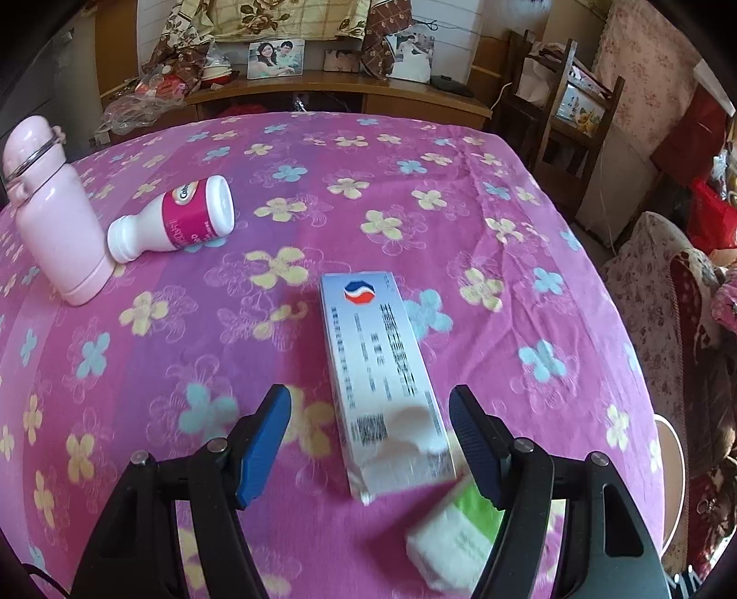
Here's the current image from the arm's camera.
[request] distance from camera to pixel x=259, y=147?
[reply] 11.9 in
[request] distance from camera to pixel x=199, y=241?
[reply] 7.1 in
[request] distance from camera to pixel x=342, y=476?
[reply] 4.8 in
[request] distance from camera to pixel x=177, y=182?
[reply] 9.8 in
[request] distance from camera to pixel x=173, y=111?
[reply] 28.2 in
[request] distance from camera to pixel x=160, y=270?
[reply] 6.9 in
